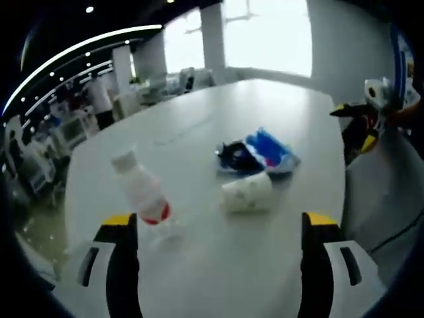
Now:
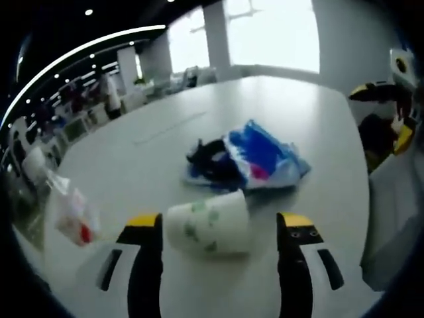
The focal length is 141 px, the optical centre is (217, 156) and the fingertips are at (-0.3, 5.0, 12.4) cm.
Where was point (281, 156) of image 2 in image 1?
[283, 152]
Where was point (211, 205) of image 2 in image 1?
[250, 180]
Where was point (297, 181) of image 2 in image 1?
[292, 169]
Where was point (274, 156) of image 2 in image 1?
[278, 152]
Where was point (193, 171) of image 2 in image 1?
[223, 163]
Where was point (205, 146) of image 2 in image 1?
[228, 146]
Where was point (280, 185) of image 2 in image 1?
[283, 170]
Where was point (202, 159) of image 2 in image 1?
[228, 156]
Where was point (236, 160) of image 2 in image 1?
[253, 155]
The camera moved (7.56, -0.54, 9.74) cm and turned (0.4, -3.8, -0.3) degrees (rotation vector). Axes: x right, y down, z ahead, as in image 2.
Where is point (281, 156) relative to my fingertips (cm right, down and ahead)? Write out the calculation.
Match in image 1: (283, 152)
Lens distortion: too large to triangulate
Depth by eye ≈ 17.3 cm
Right of the camera ≈ 8.5 cm
Down from the camera ≈ 0.0 cm
From the fingertips = (right, down, depth) − fingertips = (8.5, 0.0, 17.3) − (-0.3, 5.0, 12.4) = (8.8, -5.0, 4.9) cm
Between the fingers? no
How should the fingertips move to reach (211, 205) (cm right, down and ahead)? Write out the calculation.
Match in image 1: (250, 180)
Lens distortion: small
With the camera's turn undone = (250, 180) rotated by (-0.4, 3.8, 0.3) degrees = (260, 182)
Shift in x = 260 − 211 = 49 px
Pixels from centre = 260 − 217 = 43 px
Depth = (focal length × move right − pixels from centre × move ahead) ÷ shift = (141 × 7.56 − 43 × 9.74) ÷ 49 = (1065.96 − 418.82) ÷ 49 = 647.14 ÷ 49 = 13.2 cm
Right of the camera ≈ -0.6 cm
Down from the camera ≈ 4.9 cm
From the fingertips = (right, down, depth) − fingertips = (-0.6, 4.9, 13.2) − (-0.3, 5.0, 12.4) = (-0.3, -0.1, 0.8) cm
Between the fingers? maybe
